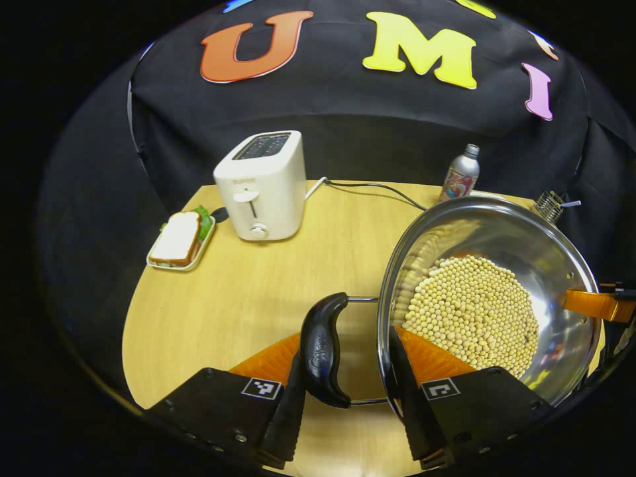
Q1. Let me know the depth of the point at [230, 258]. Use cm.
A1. 35.1 centimetres

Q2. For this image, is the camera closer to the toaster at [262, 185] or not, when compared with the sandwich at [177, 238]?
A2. Yes

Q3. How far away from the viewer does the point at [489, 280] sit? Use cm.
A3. 16.2 centimetres

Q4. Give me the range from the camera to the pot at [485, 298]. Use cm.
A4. 14.8 centimetres

